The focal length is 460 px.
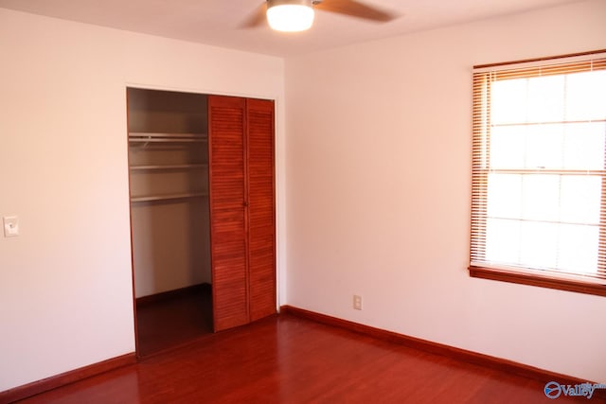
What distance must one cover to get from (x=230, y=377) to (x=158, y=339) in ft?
3.25

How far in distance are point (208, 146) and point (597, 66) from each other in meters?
2.84

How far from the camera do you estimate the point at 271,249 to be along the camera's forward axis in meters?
4.52

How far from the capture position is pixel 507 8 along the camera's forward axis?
116 inches

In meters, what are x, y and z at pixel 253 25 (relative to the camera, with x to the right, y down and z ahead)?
(-0.35, -1.25, 3.27)

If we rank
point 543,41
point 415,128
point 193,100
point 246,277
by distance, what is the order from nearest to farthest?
point 543,41 → point 415,128 → point 246,277 → point 193,100

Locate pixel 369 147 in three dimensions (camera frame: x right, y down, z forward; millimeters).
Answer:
(565, -464, 3926)

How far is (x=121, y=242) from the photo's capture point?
11.3 ft

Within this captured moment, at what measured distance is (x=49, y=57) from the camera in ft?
9.95

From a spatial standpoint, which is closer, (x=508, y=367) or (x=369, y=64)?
(x=508, y=367)

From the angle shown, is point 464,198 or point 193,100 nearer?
point 464,198

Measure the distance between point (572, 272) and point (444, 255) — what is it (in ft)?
2.82

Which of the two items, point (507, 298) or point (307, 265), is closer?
point (507, 298)

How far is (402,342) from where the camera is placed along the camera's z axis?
379 cm

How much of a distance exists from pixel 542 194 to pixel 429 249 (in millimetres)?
910

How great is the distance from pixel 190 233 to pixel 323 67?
2399 mm

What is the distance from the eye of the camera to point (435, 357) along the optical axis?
3.55 meters

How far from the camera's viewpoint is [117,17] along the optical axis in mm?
3061

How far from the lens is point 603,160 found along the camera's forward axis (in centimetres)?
283

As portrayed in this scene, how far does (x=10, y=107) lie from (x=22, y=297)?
3.97 ft

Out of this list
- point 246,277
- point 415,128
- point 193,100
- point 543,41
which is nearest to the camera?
point 543,41

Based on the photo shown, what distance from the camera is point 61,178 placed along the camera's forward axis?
313 centimetres

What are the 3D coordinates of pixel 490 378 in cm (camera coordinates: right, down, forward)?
(128, 121, 317)
